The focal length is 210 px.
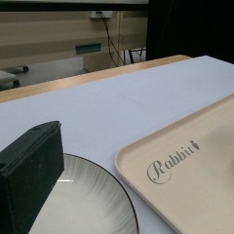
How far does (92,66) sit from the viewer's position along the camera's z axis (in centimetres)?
201.2

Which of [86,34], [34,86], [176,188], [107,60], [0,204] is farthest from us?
[107,60]

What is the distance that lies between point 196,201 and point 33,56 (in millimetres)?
1362

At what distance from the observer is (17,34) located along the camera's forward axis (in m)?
1.236

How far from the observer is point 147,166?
0.846 ft

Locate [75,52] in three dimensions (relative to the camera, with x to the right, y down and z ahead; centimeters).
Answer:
(-28.5, -44.5, 150.2)

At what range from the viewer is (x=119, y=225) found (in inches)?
7.12

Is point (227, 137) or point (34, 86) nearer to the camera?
point (227, 137)

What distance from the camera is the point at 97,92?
0.429m

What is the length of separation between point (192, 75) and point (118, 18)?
46.40 inches

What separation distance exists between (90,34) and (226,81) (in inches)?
46.60

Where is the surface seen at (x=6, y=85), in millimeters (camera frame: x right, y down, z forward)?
(-864, -249, 1733)

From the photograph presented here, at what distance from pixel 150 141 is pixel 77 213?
0.461 ft

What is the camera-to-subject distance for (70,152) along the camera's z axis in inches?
10.99

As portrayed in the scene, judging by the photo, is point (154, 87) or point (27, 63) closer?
point (154, 87)

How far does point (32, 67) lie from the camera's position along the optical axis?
2115 millimetres

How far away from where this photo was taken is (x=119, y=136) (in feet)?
1.018
